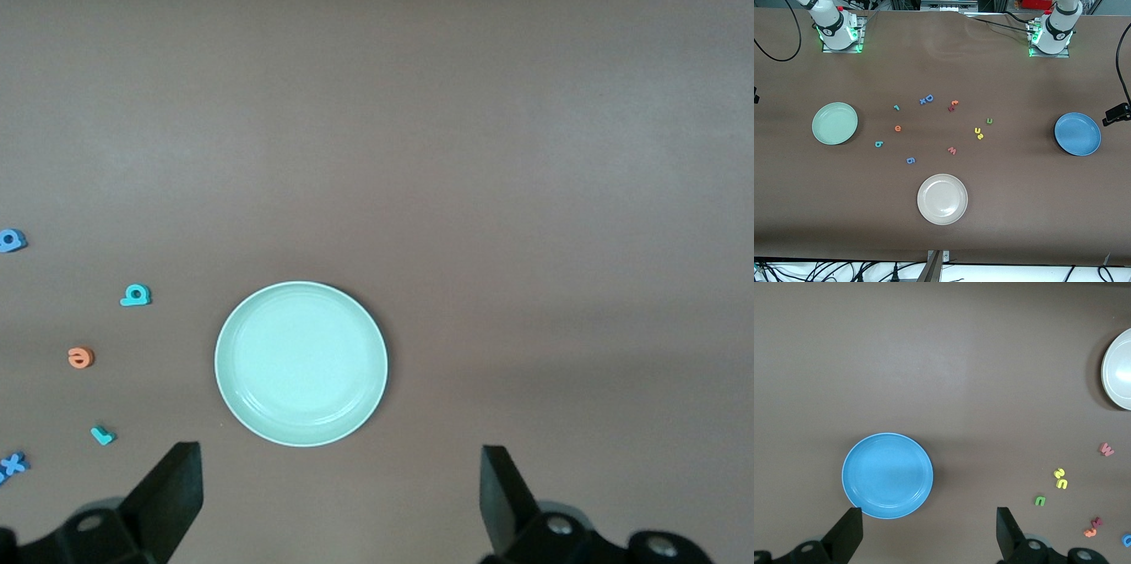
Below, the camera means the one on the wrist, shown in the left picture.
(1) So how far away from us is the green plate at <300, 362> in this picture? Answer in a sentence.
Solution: Along the camera's viewing axis, the green plate at <300, 362> is 56.6 centimeters out.
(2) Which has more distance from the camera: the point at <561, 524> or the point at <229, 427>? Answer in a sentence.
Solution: Of the point at <229, 427> and the point at <561, 524>, the one with the larger depth is the point at <229, 427>.
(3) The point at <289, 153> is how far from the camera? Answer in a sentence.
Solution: Looking through the camera, the point at <289, 153> is about 53.5 centimeters away.
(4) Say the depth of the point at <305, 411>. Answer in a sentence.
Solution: The point at <305, 411> lies at roughly 57.4 centimeters from the camera.
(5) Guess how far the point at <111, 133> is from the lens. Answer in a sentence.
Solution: The camera is separated from the point at <111, 133> by 53.3 centimeters.
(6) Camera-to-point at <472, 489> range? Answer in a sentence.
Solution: The camera sees the point at <472, 489> at a depth of 59.2 centimeters.
